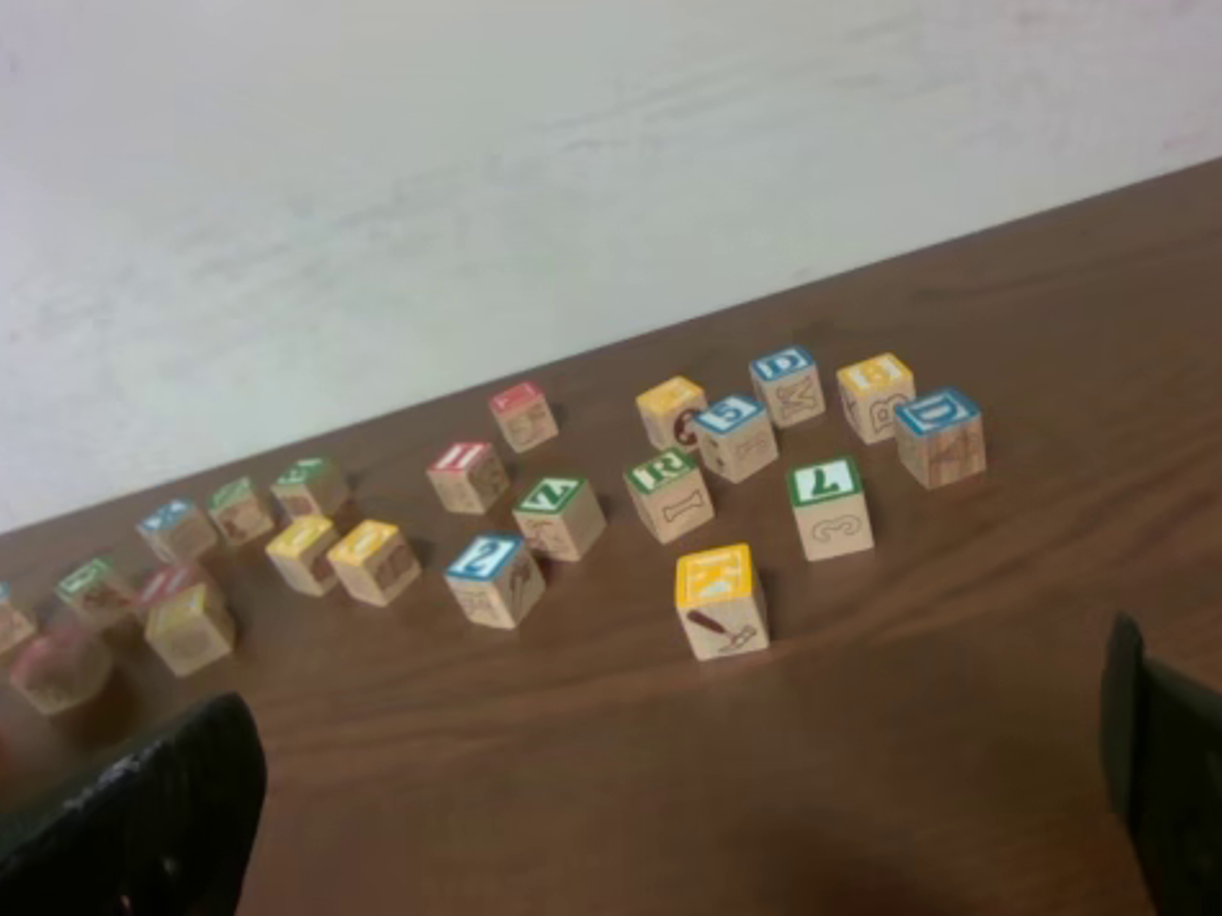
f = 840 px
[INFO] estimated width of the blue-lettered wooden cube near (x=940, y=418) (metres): 0.04
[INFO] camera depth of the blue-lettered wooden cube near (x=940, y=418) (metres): 0.37
